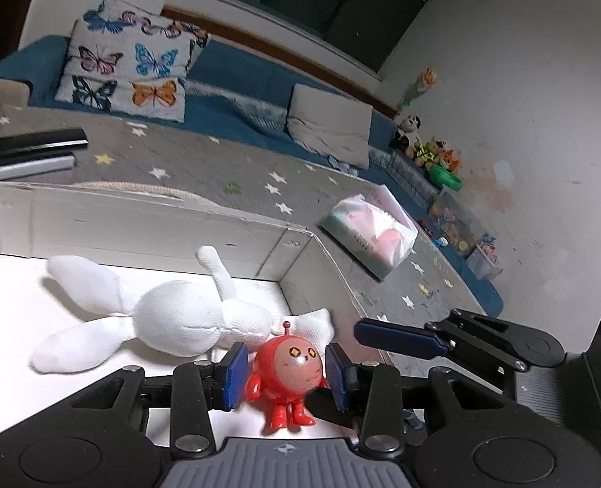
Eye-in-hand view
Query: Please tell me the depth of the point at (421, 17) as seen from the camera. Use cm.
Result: 243.6 cm.
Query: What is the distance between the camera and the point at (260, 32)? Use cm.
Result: 203.7 cm.
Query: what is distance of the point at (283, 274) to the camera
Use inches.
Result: 12.8 in.
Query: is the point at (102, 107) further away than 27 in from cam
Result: Yes.
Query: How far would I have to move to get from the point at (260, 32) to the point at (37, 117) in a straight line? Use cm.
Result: 219.8 cm.
